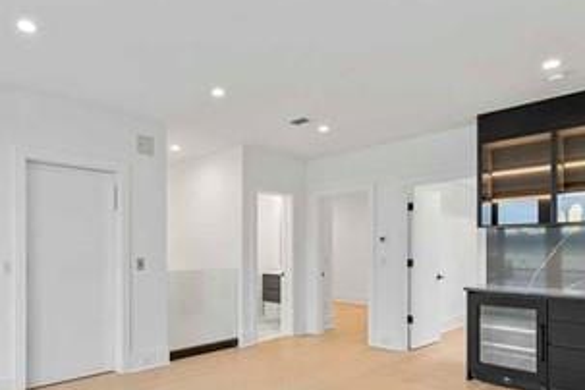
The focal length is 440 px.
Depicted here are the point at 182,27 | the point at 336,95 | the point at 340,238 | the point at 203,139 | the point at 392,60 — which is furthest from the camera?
the point at 340,238

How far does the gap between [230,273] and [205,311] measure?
2.09 ft

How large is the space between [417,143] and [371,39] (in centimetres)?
284

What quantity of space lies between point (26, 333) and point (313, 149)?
14.0ft

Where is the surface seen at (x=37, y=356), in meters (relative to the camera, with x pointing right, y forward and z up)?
(-2.30, 3.49, -1.45)

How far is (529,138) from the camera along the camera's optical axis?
4765 mm

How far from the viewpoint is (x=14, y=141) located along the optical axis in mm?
3481

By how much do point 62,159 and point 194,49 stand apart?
1695mm

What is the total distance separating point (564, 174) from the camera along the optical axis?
4.57 m

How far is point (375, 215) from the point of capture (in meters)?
6.11

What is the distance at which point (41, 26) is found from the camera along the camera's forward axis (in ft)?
8.66

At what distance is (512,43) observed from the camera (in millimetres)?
3396

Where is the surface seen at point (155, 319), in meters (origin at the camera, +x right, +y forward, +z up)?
(-1.49, 4.42, -1.35)

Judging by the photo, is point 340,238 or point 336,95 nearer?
point 336,95

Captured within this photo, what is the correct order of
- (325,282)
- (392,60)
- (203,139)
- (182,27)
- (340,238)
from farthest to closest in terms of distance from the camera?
(340,238), (325,282), (203,139), (392,60), (182,27)

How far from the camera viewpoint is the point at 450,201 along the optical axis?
7.15m

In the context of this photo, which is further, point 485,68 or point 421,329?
point 421,329

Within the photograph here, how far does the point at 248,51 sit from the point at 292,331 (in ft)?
13.8

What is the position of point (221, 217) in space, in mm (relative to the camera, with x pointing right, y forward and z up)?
(-1048, 6041, -341)

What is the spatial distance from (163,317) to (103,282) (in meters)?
0.78

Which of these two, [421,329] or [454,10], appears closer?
[454,10]

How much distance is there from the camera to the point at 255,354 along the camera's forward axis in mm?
5151

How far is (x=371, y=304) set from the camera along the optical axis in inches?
235
